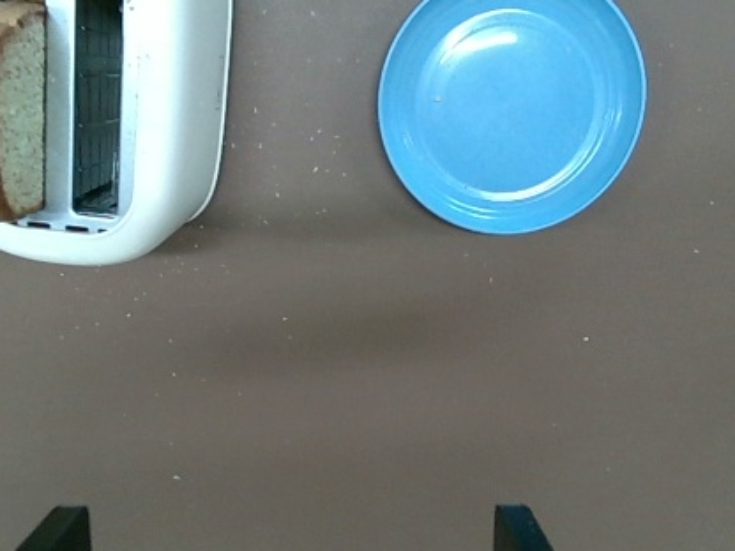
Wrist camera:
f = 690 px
how much do i slide the jaws over and up or down so they're lined up on the white toaster at x=175, y=41
0.078 meters to the left / 0.163 meters up
What is the current distance between the fingertips and the blue plate at x=513, y=96?
0.430 meters
Along the approach direction, how far is the white toaster at x=175, y=41 past the fingertips?
0.219 meters
